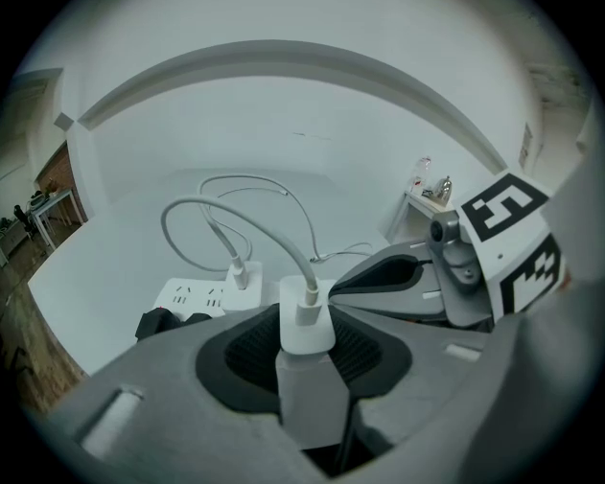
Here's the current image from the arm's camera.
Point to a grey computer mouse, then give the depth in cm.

I can't tell, because I don't see any grey computer mouse.

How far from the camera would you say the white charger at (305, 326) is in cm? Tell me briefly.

Depth: 9.2 cm.

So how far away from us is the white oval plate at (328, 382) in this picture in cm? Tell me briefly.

I don't see any white oval plate in this image.

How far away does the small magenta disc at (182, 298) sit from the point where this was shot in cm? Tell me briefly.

I don't see any small magenta disc in this image.

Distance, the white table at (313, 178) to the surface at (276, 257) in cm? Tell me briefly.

About 63.9 cm apart.

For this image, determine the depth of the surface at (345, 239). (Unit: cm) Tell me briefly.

Depth: 32.0 cm.

